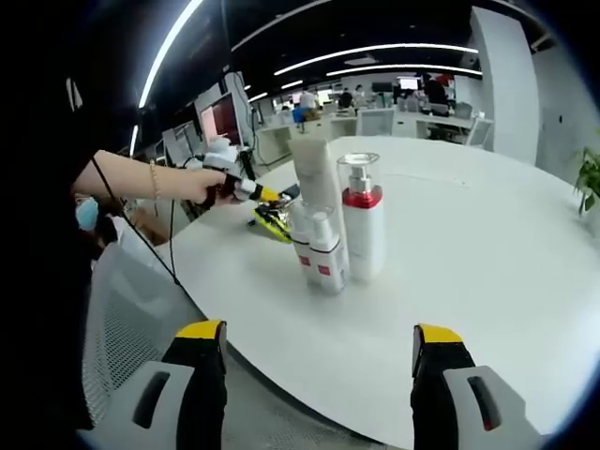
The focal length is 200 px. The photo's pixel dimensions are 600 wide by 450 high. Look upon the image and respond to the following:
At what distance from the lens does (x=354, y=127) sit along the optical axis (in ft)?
7.515

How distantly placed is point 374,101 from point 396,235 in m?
5.221

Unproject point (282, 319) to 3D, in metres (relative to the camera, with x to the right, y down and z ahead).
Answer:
(-0.038, 0.114, 0.240)

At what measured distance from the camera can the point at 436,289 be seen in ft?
0.726

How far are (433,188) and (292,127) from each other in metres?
2.848

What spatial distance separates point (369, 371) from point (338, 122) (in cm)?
276.1

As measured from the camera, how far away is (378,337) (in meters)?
0.194

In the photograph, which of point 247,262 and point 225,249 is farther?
point 225,249

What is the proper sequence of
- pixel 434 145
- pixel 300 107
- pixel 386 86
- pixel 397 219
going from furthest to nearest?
pixel 386 86
pixel 300 107
pixel 434 145
pixel 397 219

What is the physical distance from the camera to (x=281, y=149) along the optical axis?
3.507 metres

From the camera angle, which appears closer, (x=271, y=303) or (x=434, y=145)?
(x=271, y=303)

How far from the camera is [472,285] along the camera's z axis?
0.668 feet

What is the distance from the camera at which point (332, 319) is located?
8.93 inches

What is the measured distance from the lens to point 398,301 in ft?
0.736

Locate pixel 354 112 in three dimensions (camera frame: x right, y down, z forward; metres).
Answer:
(0.630, -1.764, 2.441)

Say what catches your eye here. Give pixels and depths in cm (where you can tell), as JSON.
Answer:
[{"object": "red-collared pump bottle", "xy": [364, 231], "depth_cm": 20.7}, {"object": "tall white tube", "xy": [316, 180], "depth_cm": 21.6}, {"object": "grey mesh chair", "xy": [131, 319]}, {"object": "sachet", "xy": [273, 221], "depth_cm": 39.5}]

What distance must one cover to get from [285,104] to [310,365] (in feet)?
18.511

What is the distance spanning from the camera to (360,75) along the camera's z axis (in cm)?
392.8
